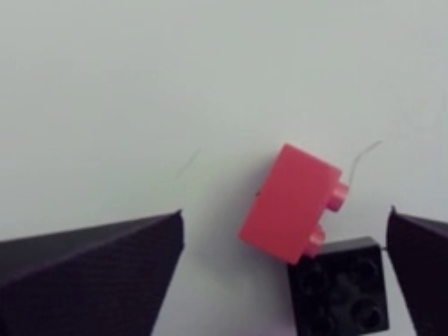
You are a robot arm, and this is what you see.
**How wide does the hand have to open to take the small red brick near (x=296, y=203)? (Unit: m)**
0.020 m

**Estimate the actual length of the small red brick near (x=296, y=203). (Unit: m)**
0.032 m

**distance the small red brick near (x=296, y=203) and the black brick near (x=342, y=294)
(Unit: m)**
0.036 m

